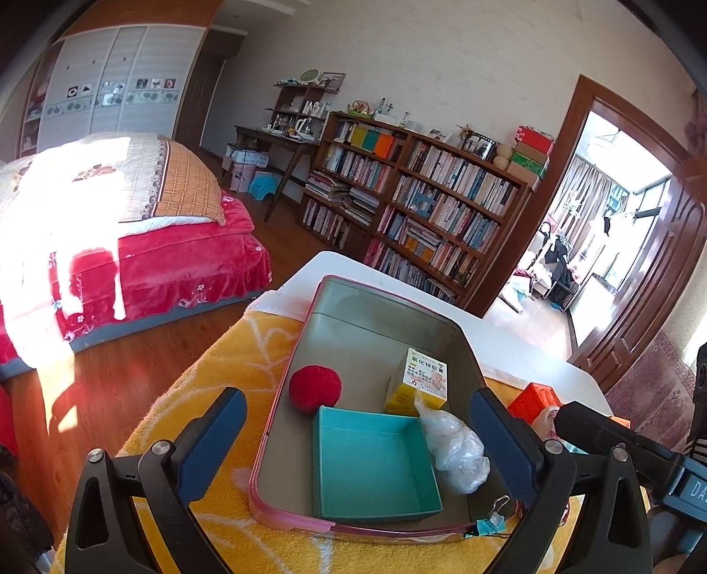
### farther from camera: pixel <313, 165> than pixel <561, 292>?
nope

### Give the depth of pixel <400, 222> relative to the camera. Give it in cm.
179 cm, roughly.

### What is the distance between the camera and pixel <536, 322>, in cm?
Estimated at 282 cm.

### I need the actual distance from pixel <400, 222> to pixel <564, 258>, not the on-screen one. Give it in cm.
Roughly 346 cm.

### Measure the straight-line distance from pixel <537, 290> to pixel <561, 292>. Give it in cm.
It's about 64 cm.

